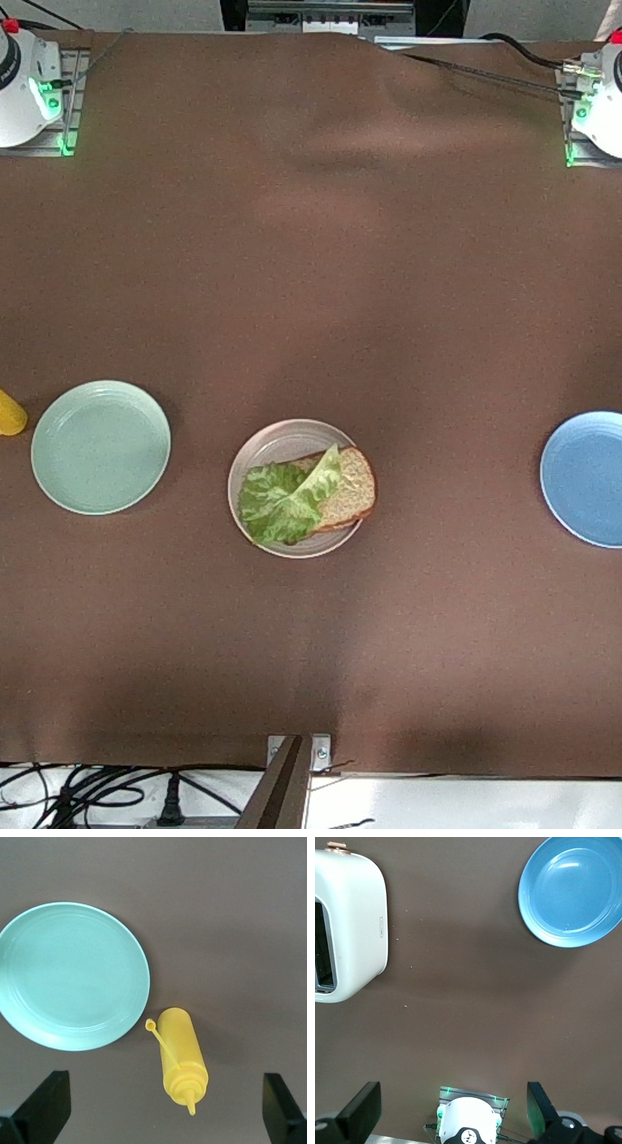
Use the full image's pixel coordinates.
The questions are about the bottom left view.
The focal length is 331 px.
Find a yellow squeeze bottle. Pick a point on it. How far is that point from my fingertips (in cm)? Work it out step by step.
Where the fingertips would meet: pixel (169, 1080), depth ≈ 16.4 cm
Yellow squeeze bottle: pixel (181, 1057), depth ≈ 34.9 cm
Ahead = object depth - fingertip depth = 34.9 - 16.4 = 18.5 cm
Right of the fingertips ≈ 0.1 cm
Down from the fingertips ≈ 4.3 cm
Distance = √(ahead² + right² + down²) = √(18.5² + 0.1² + 4.3²) = 19.0 cm
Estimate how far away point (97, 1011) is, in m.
0.449
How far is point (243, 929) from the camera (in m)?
0.447
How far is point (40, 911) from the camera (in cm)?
39.1
